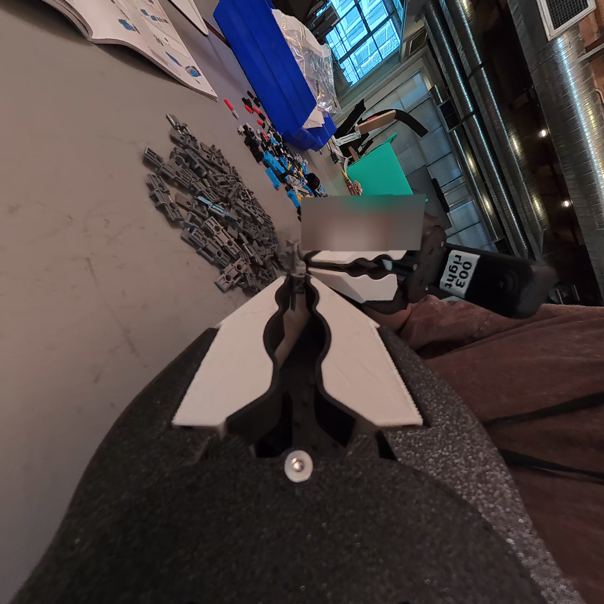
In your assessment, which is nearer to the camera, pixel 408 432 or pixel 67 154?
pixel 408 432

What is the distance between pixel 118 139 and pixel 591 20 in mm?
4814

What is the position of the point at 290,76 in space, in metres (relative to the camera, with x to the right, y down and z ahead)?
(-0.023, -0.449, 0.505)

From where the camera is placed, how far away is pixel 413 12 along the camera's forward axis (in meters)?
4.578

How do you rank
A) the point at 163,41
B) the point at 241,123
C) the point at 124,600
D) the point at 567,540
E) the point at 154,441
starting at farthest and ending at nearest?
the point at 241,123
the point at 163,41
the point at 567,540
the point at 154,441
the point at 124,600

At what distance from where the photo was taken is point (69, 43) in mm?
185

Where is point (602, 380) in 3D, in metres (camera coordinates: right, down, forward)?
(0.292, 0.076, 0.246)

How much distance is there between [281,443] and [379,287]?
0.446 feet

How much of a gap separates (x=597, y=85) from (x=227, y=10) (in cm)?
452.7

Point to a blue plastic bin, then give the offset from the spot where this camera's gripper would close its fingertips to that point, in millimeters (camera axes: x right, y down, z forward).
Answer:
(271, 72), offset (-62, -452, 361)

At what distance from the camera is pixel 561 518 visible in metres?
0.194

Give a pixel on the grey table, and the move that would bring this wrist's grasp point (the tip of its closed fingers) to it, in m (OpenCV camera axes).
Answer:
(65, 261), offset (-0.119, -0.006, -0.025)

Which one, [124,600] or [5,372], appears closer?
[124,600]

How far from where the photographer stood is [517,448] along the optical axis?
245 millimetres

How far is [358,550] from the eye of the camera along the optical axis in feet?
0.135

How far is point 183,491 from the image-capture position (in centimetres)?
4.8

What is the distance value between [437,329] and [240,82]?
0.577 metres

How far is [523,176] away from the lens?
4248mm

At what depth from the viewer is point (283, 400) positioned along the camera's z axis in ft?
0.635
